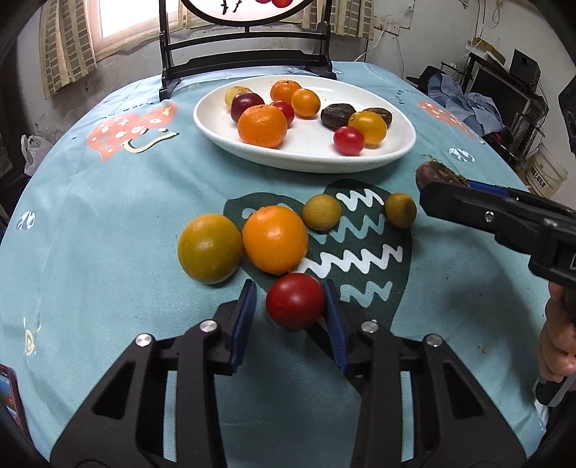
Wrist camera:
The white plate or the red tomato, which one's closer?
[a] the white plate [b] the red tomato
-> b
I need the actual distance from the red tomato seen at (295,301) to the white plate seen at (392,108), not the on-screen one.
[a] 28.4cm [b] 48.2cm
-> a
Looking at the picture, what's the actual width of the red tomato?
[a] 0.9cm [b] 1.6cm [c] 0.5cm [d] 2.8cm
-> d
